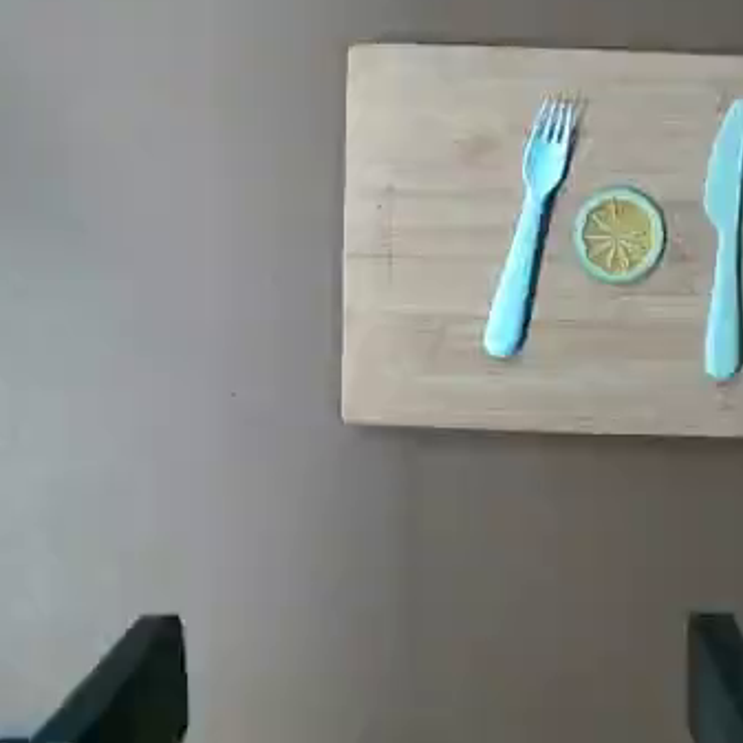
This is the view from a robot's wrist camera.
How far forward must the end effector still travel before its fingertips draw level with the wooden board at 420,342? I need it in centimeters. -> ~39.9 centimeters
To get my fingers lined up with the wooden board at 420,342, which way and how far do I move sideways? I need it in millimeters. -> left: 38 millimeters
